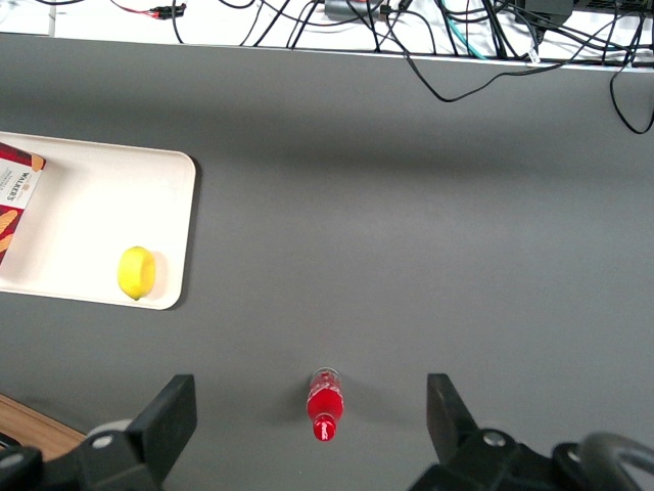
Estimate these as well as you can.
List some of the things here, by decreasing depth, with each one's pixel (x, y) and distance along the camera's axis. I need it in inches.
- white tray: [90, 203], 26.6 in
- red cookie box: [19, 170], 24.9 in
- yellow lemon: [136, 269], 24.4 in
- red bottle: [325, 405], 20.5 in

